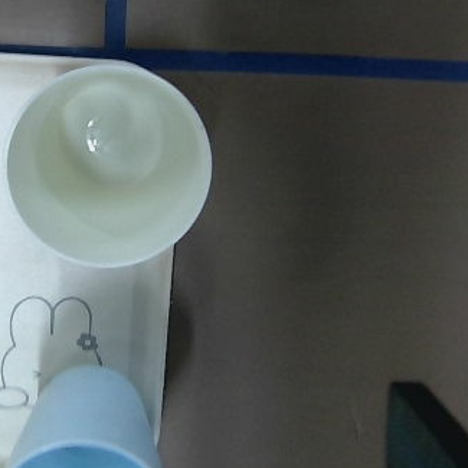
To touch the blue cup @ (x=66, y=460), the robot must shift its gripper 5.1 centimetres to the left, 12.1 centimetres down and 17.5 centimetres forward.
